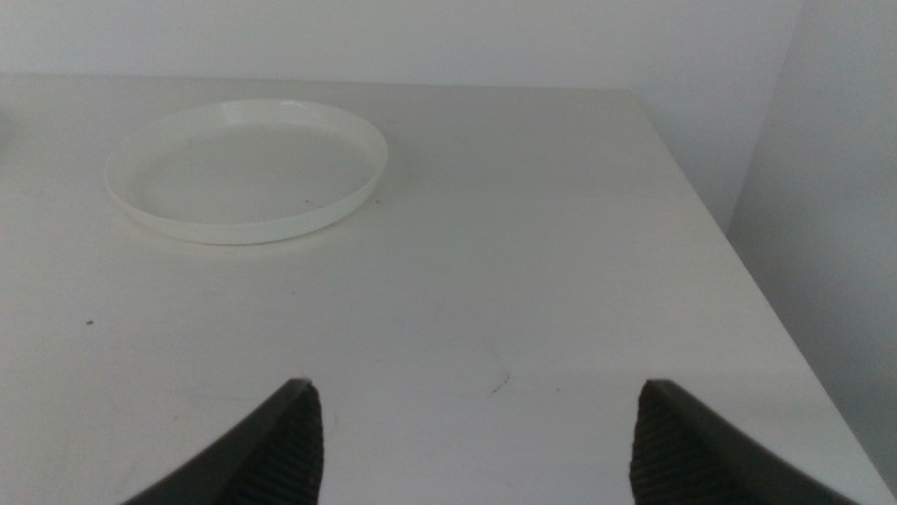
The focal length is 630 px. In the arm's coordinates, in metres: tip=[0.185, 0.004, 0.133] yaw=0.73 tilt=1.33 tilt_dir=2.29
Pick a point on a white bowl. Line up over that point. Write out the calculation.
White bowl: at (247, 167)
Going straight down, the gripper lands: below the image
Gap right in the image ≈ -0.153 m
Gap up in the image ≈ 0.342 m
Image right, in the arm's axes = (cos(yaw), sin(yaw)) = (cos(0.73), sin(0.73)) = (0.745, 0.667)
Image up, in the arm's axes = (-sin(yaw), cos(yaw)) = (-0.667, 0.745)
Move = gap right * image right + gap up * image up = -0.153 * (0.745, 0.667) + 0.342 * (-0.667, 0.745) = (-0.342, 0.153) m
Goal = tip + move = (0.185, 0.004) + (-0.342, 0.153) = (-0.157, 0.157) m
Length of the move = sqrt((-0.342)^2 + 0.153^2) = 0.375 m
Lined up before the move (within 0.02 m)? 0.375 >= 0.02, so no
